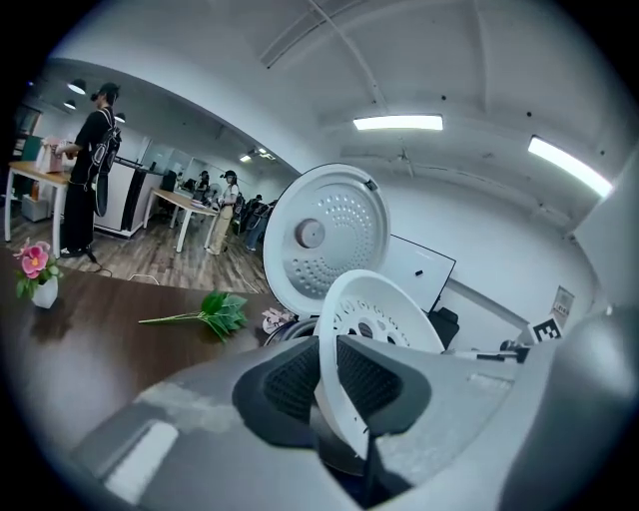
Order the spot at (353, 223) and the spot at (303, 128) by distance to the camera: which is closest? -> spot at (353, 223)
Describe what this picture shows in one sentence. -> A wide-angle view from a robot's gripper shows it at a dark tabletop with a white perforated basket-like part, an open round lid, a green leafy sprig and a pink flower in a white vase, while people stand near tables in the room behind.
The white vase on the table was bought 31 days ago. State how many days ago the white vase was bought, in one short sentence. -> The white vase was bought 31 days ago.
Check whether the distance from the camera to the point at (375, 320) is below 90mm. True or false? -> False.
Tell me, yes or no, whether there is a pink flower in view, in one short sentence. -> Yes, there is a pink flower in view.
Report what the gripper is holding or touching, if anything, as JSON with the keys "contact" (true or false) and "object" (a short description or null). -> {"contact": true, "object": "white perforated basket-like part"}
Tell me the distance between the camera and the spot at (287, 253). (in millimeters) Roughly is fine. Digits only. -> 202
